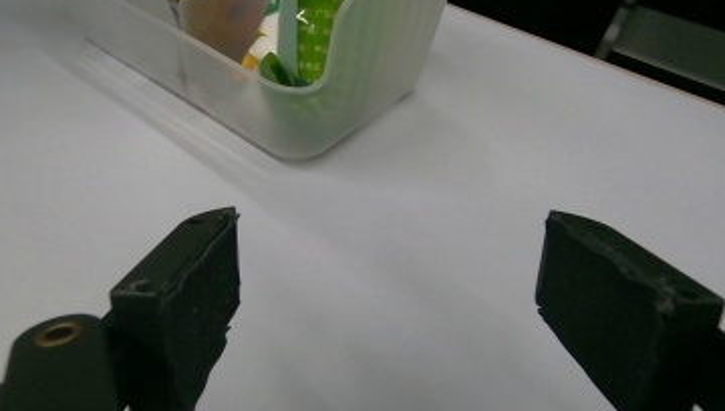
**How far away does the bin @ <363, 55> sit from the point where this was shot? (Unit: mm) Roughly is fine. Spell it out.**
two hundred eight millimetres

**Is it point <226, 268> or point <272, 321> that's closer to the camera?**
point <226, 268>

**How much distance separates the camera from point <468, 287>? (Unit: mm) Roughly is fine. Spell it out.**
one hundred ninety-four millimetres

**Tell me how far into the scene point <478, 37> sits, measured from the camera. (Unit: mm) Roughly is fine. Spell it out.**
three hundred seventy-nine millimetres

**Who is nearer to the camera, point <71, 236> or point <627, 200>?**
point <71, 236>

